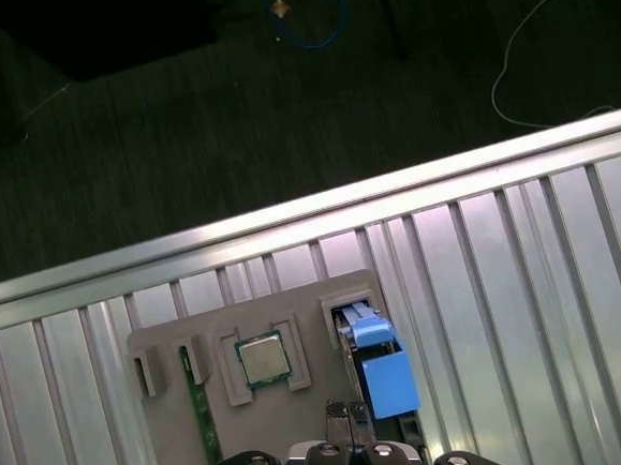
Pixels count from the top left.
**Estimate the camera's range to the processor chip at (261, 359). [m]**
0.322 m

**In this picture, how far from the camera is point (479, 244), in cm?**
34.3 cm

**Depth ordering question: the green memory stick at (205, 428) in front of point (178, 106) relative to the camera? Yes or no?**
Yes

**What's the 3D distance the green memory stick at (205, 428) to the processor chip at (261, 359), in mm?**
65 mm

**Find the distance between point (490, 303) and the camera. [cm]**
33.9 cm

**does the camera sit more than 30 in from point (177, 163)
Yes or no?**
Yes

